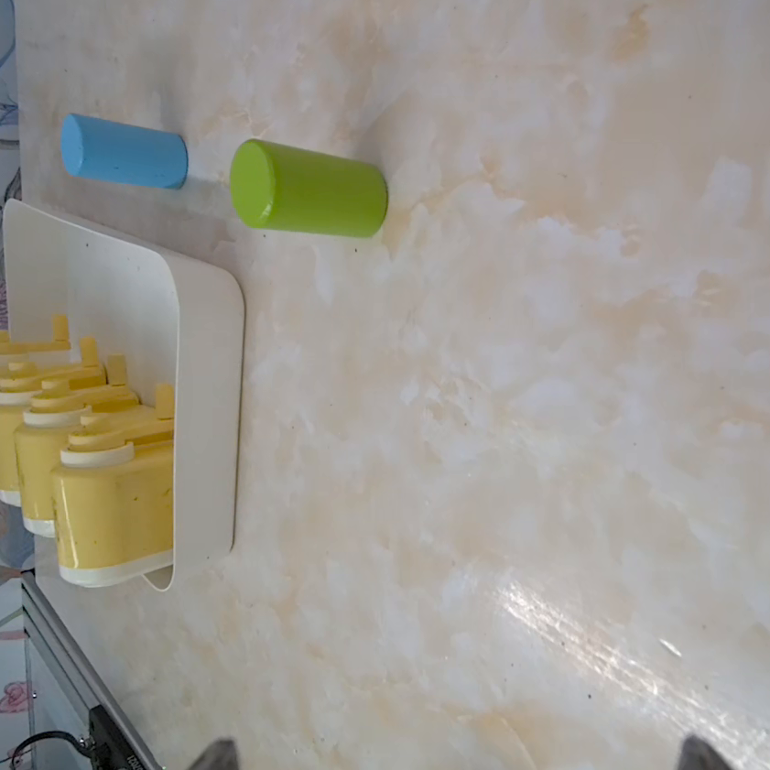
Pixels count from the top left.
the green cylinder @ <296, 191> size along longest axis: 2.4 inches
